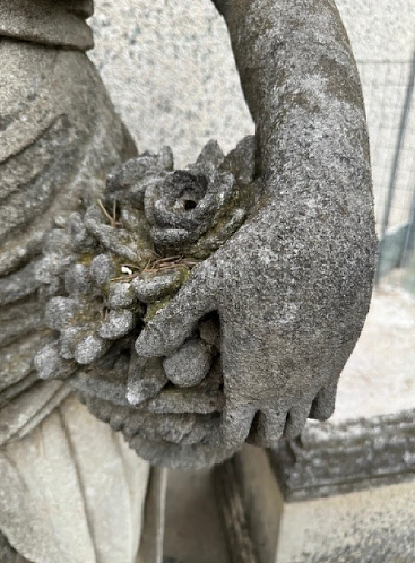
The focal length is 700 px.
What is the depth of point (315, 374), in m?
0.448
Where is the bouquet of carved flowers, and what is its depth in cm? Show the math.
Pixel: (134, 287)
Opposite edges: (129, 443), (165, 148)
Apparent span = √((165 − 129)² + (443 − 148)²) = 297 px
Real span ≈ 21.0 cm
Distance = focal length × real span / apparent span = 700 × 21.0 / 297 = 49.5 cm
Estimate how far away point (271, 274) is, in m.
0.415
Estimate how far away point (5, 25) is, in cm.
50.0
